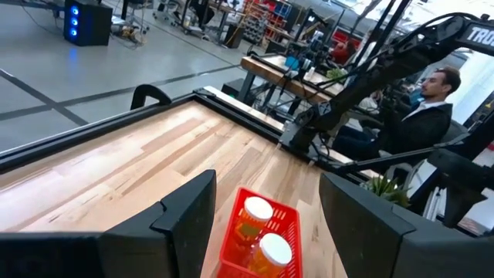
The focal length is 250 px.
if the hand moves 0.33 meters straight ahead, does it still fall short of the orange pill bottle at pixel (272, 253)
(yes/no)
no
How far left/right must the TCP travel to sit in line with the red basket at pixel (283, 224) in meters?
right by 0.050 meters
What lateral and vertical jog brings the TCP onto the line toward the orange pill bottle at pixel (272, 253) in meters?
right by 0.019 meters, down by 0.188 meters
Along the gripper's pointing direction, would the red basket at pixel (283, 224) lie beyond a 0.4 meters advance? (yes/no)
no
